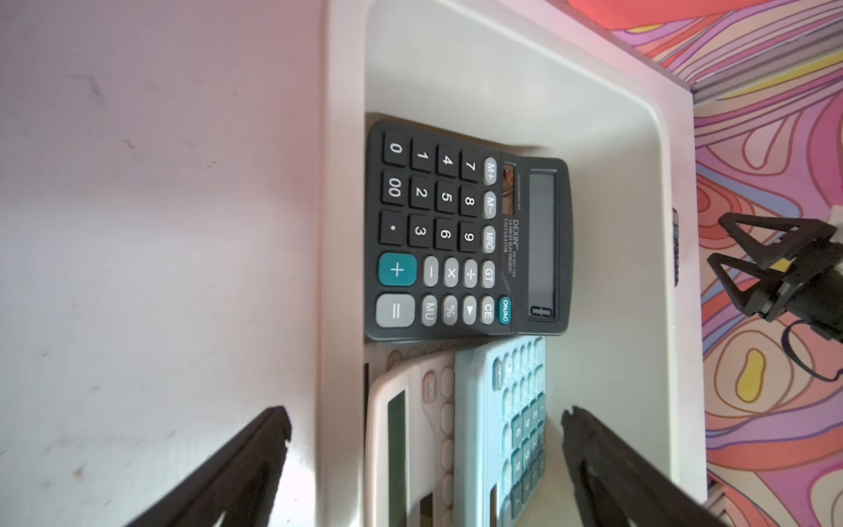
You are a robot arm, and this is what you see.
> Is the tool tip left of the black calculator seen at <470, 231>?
yes
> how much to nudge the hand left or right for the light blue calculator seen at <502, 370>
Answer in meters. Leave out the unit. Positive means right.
0.049
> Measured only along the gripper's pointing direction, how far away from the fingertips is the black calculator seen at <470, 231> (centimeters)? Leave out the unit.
11.0
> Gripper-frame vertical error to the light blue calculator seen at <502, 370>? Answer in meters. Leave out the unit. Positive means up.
-0.053
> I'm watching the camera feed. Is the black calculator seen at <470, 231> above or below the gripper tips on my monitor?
above
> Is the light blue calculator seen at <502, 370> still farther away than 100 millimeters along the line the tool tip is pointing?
no
